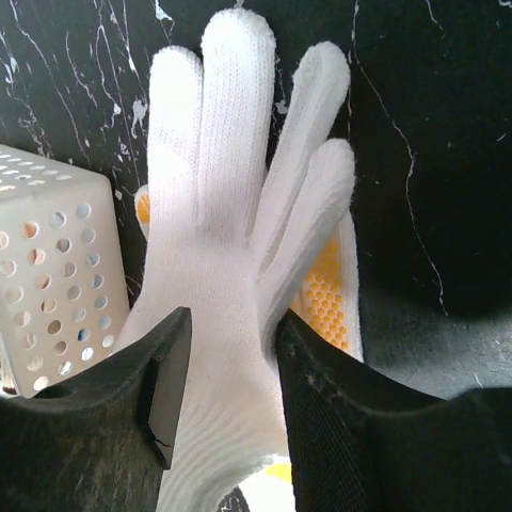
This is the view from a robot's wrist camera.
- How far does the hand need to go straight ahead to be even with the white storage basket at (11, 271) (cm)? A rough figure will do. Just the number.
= 4
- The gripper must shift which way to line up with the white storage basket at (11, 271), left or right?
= left
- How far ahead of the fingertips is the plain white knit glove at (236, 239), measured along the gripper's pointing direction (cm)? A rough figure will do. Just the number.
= 4
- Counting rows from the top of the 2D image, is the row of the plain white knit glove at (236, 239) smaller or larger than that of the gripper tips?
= smaller
